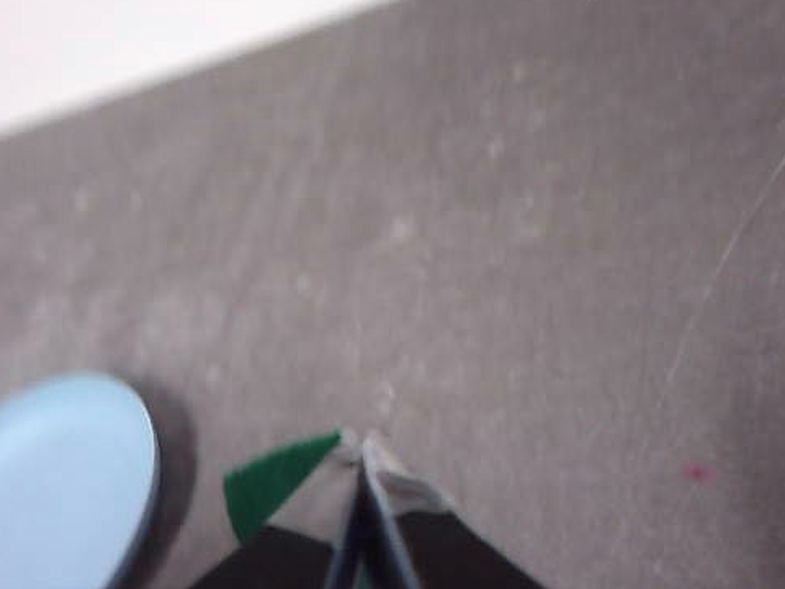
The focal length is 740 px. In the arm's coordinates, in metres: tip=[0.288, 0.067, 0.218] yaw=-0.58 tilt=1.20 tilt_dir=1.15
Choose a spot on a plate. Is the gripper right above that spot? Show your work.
Plate: at (31, 511)
Going straight down, the gripper lands: below the picture
Offset right in the picture ~ -0.301 m
Offset up in the picture ~ 0.167 m
Picture right, in the arm's axes = (cos(yaw), sin(yaw)) = (cos(-0.58), sin(-0.58)) = (0.836, -0.548)
Picture up, in the arm's axes = (-sin(yaw), cos(yaw)) = (0.548, 0.836)
Move = offset right * picture right + offset up * picture up = -0.301 * (0.836, -0.548) + 0.167 * (0.548, 0.836) = (-0.160, 0.305) m
Goal = tip + move = (0.288, 0.067) + (-0.160, 0.305) = (0.128, 0.372) m
Distance to move = sqrt((-0.160)**2 + 0.305**2) = 0.344 m
Lined up (within 0.02 m)? 0.344 >= 0.02, so no
